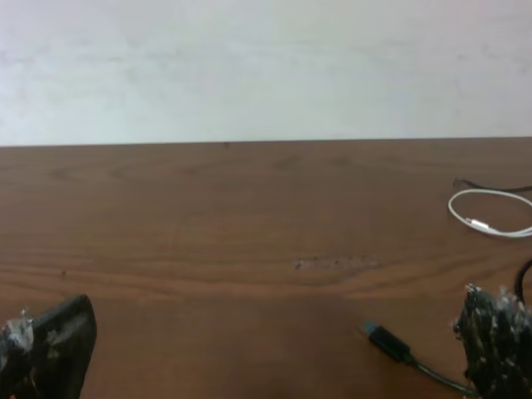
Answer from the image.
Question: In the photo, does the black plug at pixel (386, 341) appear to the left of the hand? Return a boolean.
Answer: False

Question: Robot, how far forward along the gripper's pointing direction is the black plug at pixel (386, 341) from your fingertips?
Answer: Counting only the direction the gripper points, the black plug at pixel (386, 341) is ahead of the jaw tips by 0.136 m.

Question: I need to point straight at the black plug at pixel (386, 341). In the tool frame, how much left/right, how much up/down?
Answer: To line the gripper up with the black plug at pixel (386, 341) in its own frame, it should move 0.088 m right and 0.141 m down.

